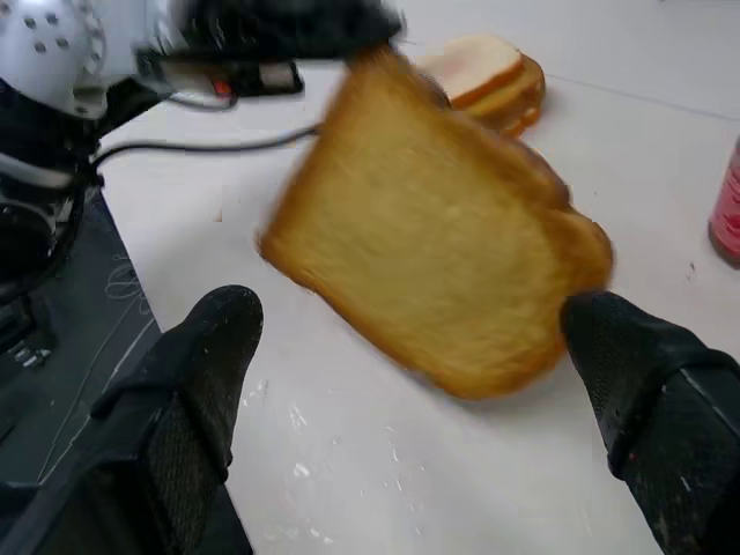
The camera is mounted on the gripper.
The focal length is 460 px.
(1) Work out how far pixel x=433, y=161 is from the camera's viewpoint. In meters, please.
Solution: 0.184
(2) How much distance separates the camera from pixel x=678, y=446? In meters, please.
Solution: 0.064
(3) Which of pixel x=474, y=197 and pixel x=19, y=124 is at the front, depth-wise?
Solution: pixel x=474, y=197
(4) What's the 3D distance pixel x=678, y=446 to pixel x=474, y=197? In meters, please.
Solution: 0.128
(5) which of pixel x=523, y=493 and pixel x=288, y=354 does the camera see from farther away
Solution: pixel x=288, y=354
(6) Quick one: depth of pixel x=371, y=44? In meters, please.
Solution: 0.169
